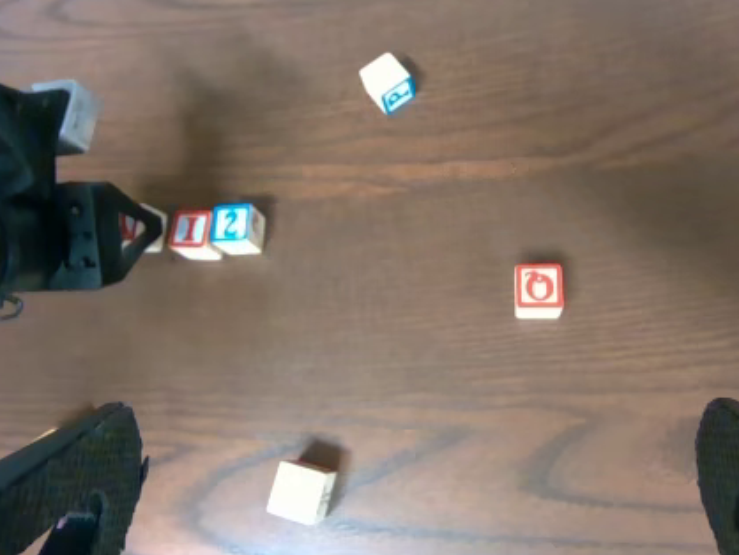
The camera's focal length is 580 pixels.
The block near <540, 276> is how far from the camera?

It's about 37.8 centimeters away.

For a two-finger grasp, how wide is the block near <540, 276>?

3.1 centimeters, roughly.

